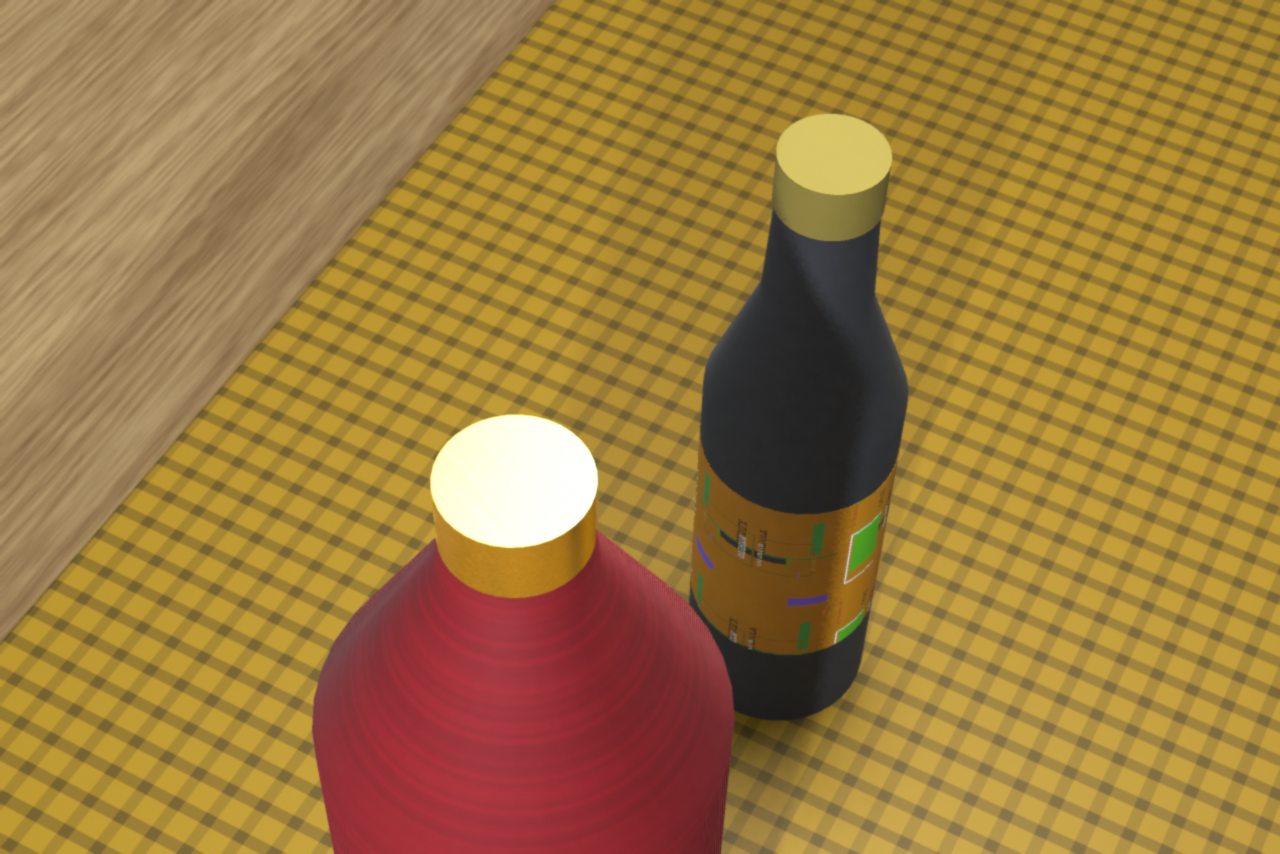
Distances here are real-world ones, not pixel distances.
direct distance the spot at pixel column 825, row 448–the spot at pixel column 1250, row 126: 38 cm
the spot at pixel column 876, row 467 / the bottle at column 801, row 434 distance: 3 cm
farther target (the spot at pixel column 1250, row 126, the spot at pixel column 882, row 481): the spot at pixel column 1250, row 126
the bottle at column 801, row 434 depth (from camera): 61 cm
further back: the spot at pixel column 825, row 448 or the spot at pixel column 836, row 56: the spot at pixel column 836, row 56
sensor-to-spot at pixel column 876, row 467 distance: 63 cm
